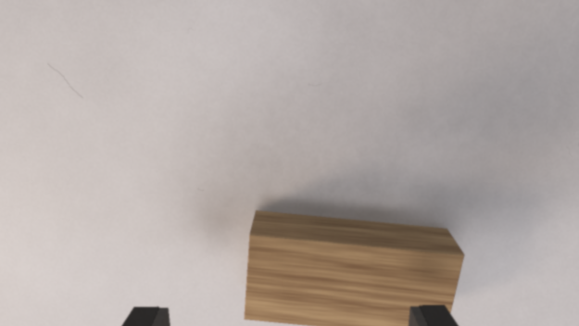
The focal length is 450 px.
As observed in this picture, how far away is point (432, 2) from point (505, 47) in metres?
0.025

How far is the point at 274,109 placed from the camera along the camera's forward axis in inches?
5.32

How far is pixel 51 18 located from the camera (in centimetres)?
12.9

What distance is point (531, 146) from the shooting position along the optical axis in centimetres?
13.6

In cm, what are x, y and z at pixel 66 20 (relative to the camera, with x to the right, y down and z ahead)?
(-6.5, -4.1, 12.9)

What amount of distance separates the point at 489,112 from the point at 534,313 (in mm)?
74

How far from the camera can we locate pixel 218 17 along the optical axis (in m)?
0.127

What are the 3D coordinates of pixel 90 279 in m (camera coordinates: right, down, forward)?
(-0.070, 0.041, 0.156)

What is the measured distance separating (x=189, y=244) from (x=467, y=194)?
9.2cm

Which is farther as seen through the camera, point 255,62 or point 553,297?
point 553,297

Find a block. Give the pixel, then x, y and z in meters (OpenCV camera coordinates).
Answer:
(346, 271), at (0.017, 0.032, 0.132)

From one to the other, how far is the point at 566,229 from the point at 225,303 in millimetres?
116

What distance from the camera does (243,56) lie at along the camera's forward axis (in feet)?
0.428

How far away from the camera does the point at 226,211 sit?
0.146 meters

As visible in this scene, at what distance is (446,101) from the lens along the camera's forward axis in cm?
13.3

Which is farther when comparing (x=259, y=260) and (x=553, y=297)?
(x=553, y=297)

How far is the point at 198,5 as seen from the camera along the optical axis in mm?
127

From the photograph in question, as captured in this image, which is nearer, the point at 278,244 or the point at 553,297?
the point at 278,244
